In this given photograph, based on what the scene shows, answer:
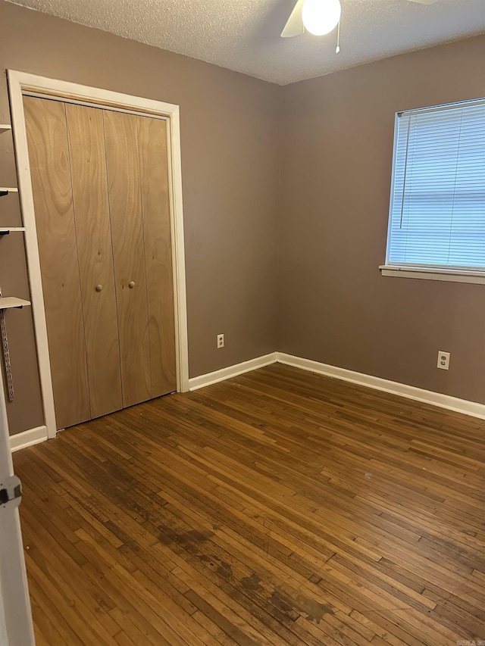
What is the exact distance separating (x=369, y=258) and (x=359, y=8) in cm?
168

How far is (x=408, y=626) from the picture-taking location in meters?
1.52

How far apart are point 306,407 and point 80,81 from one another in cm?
259

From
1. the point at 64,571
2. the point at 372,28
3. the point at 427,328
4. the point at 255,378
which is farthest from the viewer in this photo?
the point at 255,378

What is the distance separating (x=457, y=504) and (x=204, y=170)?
2.76m

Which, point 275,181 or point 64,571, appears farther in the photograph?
point 275,181

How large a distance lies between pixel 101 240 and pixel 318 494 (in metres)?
2.04

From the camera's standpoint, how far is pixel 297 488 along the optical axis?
2307 millimetres

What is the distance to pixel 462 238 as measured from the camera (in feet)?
10.0

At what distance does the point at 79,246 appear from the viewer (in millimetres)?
2828

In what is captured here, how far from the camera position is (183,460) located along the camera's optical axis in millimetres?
2570

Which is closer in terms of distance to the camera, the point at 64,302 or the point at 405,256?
the point at 64,302

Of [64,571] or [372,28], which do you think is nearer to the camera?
[64,571]

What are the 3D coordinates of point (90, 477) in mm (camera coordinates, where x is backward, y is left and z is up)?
(-2400, 820, -835)

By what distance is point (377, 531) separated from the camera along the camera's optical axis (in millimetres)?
1993

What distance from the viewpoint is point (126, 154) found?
9.73 ft

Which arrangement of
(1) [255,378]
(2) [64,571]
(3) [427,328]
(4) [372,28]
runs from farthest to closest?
(1) [255,378] → (3) [427,328] → (4) [372,28] → (2) [64,571]

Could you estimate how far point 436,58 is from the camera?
9.68ft

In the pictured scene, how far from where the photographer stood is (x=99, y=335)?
3.02m

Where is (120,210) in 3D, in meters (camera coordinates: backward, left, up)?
(-3.00, 0.82, 0.76)

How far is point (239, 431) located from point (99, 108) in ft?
7.35

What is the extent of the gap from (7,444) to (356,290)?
318 cm

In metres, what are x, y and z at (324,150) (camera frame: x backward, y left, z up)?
(-3.66, -0.68, 1.42)
